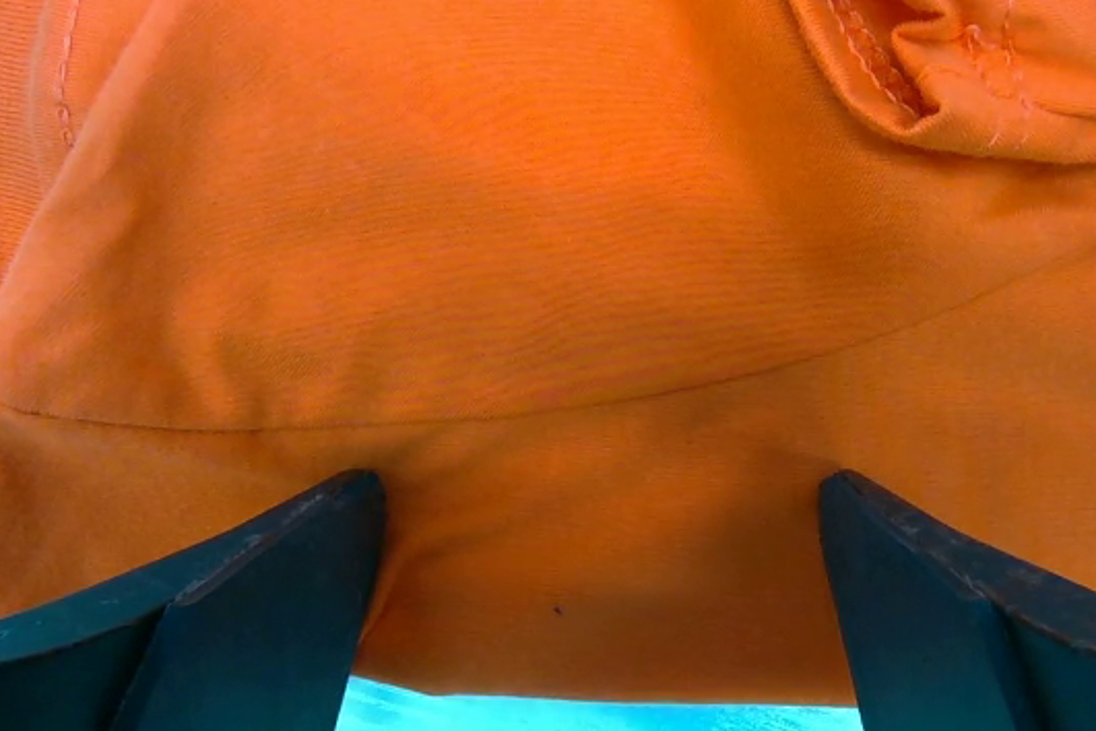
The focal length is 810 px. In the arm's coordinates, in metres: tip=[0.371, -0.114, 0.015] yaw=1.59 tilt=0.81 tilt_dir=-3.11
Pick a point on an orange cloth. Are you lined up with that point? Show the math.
Orange cloth: pixel (599, 215)
Going straight down, the gripper lands at: (599, 485)
Gap right in the image ≈ 0.001 m
Gap up in the image ≈ 0.048 m
Image right, in the arm's axes = (cos(yaw), sin(yaw)) = (cos(1.59), sin(1.59)) = (-0.019, 1.000)
Image up, in the arm's axes = (-sin(yaw), cos(yaw)) = (-1.000, -0.019)
Move = gap right × image right + gap up × image up = 0.001 × (-0.019, 1.000) + 0.048 × (-1.000, -0.019) = (-0.048, 0.000) m
Target = tip + move = (0.371, -0.114) + (-0.048, 0.000) = (0.323, -0.114) m
Distance to move = √((-0.048)² + 0.000²) = 0.048 m
Lined up (within 0.02 m)? 0.048 ≥ 0.02, so no
